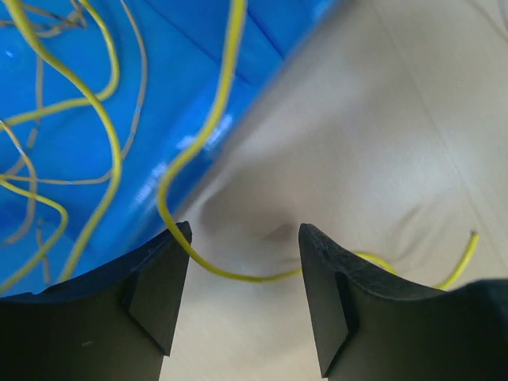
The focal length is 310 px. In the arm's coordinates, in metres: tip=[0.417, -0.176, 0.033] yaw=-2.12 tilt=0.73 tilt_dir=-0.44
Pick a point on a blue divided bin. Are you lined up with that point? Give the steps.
Blue divided bin: pixel (182, 31)
Where the gripper would land if lowered vertically: (249, 218)
Offset right in the image ≈ -0.030 m
Offset up in the image ≈ 0.094 m
Image right, in the arm's axes = (cos(yaw), sin(yaw)) = (cos(-2.12), sin(-2.12)) = (-0.522, -0.853)
Image up, in the arm's axes = (-sin(yaw), cos(yaw)) = (0.853, -0.522)
Move = offset right × image right + offset up × image up = -0.030 × (-0.522, -0.853) + 0.094 × (0.853, -0.522) = (0.096, -0.023) m
New position = tip + move = (0.417, -0.176) + (0.096, -0.023) = (0.513, -0.199) m
Length of the move = √(0.096² + (-0.023)²) = 0.099 m
Lined up (within 0.02 m)? 0.099 ≥ 0.02, so no
